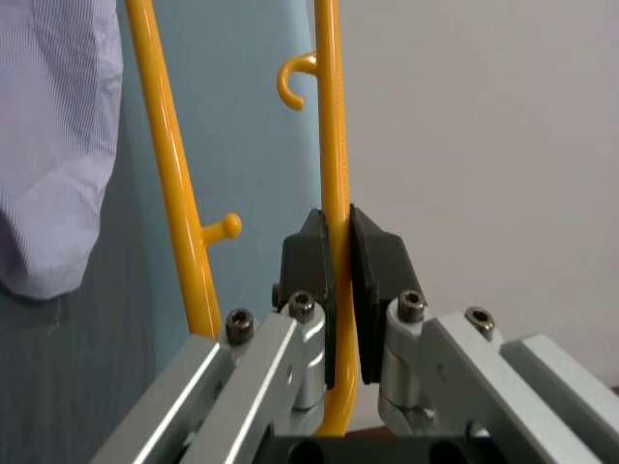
- please estimate depth for the spot at (x=107, y=275)
- 0.460 m
- Relative to the camera, is the spot at (x=402, y=362) farther off than the spot at (x=272, y=169)?
- No
- Less than 0.04 m from the camera: is that where the spot at (x=300, y=279) is?
- No
